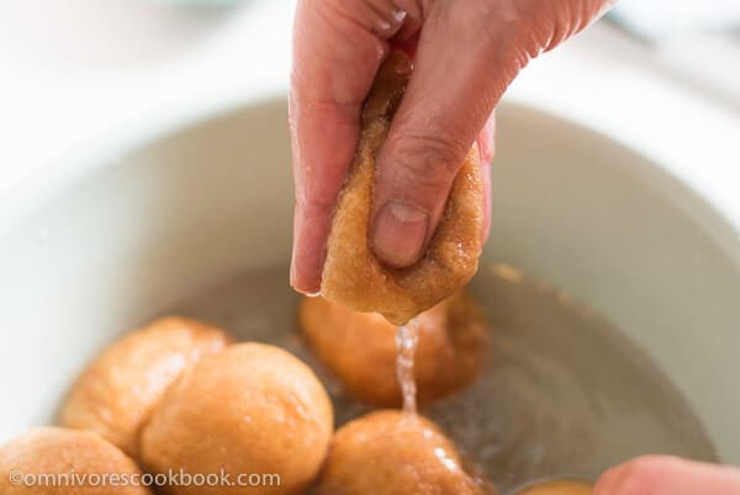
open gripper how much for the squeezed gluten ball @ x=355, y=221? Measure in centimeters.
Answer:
About 4.3 centimeters, judging by the image.
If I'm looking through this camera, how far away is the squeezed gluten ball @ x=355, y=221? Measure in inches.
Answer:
It's roughly 14.8 inches from the lens.
